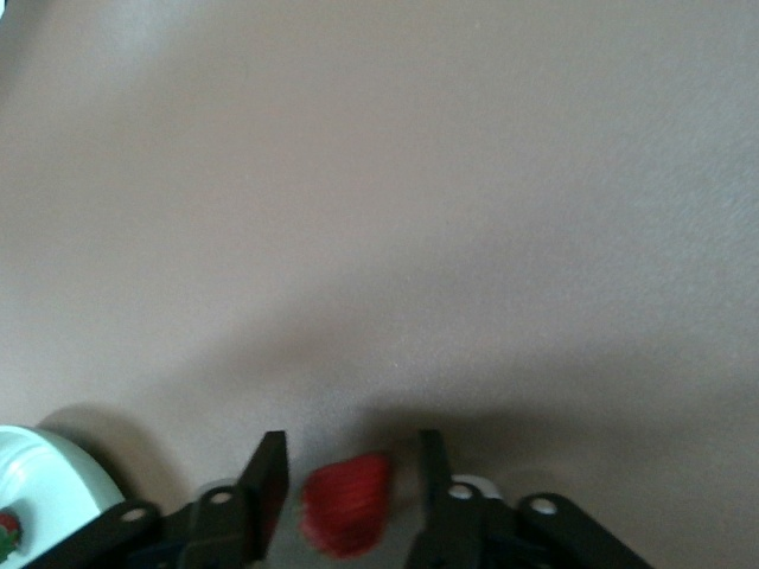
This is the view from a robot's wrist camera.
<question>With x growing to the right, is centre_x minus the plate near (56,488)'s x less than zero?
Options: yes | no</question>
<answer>no</answer>
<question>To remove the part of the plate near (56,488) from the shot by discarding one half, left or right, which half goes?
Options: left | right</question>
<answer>left</answer>
